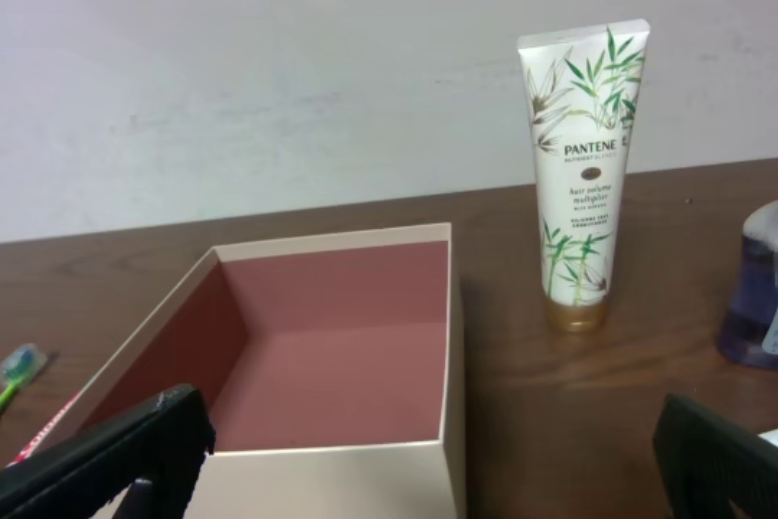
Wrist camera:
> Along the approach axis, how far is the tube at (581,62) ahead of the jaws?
about 220 mm
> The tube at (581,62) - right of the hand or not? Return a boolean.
true
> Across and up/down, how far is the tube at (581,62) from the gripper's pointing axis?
89 mm to the right, 62 mm up
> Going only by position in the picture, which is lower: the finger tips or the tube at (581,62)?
the finger tips
